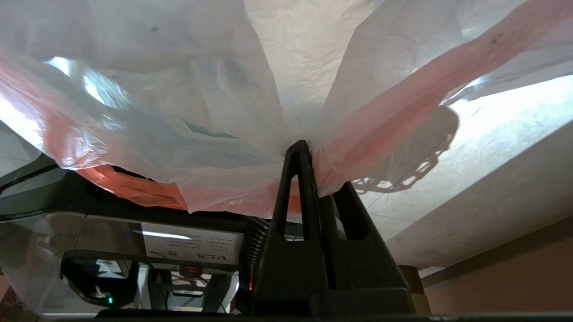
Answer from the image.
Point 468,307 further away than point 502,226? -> yes
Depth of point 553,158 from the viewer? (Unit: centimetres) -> Point 553,158 sits 57.2 centimetres from the camera.
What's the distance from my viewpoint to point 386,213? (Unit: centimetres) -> Point 386,213 appears at a camera distance of 75.3 centimetres.
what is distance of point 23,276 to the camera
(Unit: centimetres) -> The camera's distance to point 23,276 comes out to 36.3 centimetres.
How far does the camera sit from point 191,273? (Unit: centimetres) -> From where the picture was taken, point 191,273 is about 34.7 centimetres away.
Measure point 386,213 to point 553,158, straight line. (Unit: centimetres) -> The straight-line distance between point 386,213 and point 553,158 is 35.5 centimetres.
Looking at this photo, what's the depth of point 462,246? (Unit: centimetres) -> The distance between the lens and point 462,246 is 91.8 centimetres.
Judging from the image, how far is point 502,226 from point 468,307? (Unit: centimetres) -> The vector from point 502,226 to point 468,307 has a length of 34.9 centimetres.
